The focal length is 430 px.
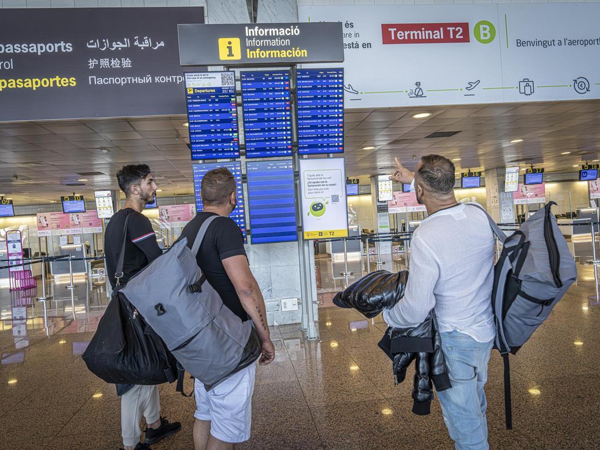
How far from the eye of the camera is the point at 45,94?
5.26 meters

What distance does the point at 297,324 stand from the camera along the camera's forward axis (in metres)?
5.58

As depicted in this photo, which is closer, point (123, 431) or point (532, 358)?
point (123, 431)

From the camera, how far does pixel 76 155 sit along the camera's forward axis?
10052 millimetres

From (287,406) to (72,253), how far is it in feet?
46.8

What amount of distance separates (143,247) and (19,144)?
7662 mm

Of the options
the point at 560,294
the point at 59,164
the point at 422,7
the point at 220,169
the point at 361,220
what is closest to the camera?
the point at 560,294

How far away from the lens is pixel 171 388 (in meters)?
3.78

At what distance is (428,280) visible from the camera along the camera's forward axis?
5.39ft

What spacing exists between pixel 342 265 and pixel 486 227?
11799mm

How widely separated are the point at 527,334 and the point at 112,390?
3463mm

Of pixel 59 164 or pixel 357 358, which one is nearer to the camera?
pixel 357 358

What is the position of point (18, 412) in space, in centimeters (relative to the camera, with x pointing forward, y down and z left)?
(336, 148, 222)

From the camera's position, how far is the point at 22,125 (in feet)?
21.9

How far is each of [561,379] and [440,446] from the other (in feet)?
4.88

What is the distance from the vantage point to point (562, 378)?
11.1 ft

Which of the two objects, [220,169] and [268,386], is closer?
[220,169]

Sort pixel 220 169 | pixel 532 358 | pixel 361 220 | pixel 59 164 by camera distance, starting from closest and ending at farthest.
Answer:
1. pixel 220 169
2. pixel 532 358
3. pixel 59 164
4. pixel 361 220

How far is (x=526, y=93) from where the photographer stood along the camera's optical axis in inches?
250

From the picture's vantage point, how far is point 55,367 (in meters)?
4.54

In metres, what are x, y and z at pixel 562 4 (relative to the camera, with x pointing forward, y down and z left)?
(6.23, -3.17, -3.77)

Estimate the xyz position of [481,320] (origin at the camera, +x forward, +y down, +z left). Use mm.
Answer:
(1759, 391, -740)

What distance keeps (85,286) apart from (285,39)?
413 inches
